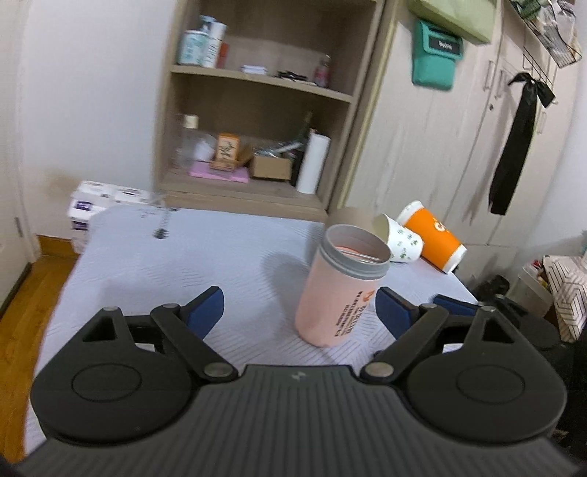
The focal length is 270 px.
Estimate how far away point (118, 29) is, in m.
0.62
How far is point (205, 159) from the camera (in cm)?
82.1
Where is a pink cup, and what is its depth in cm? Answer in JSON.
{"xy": [339, 289], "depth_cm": 21.1}
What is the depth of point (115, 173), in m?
0.91
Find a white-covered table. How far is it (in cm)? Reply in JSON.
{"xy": [206, 264], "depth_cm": 31.9}
